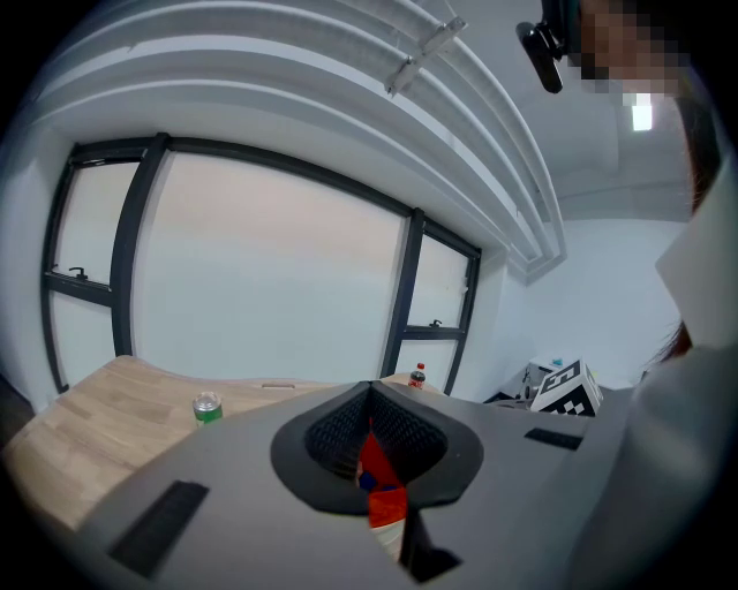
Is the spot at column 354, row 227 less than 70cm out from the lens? No.
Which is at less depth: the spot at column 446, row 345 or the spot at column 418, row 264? The spot at column 418, row 264.
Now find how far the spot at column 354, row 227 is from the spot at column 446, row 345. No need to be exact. ~133cm.
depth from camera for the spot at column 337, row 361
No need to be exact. ~107cm.
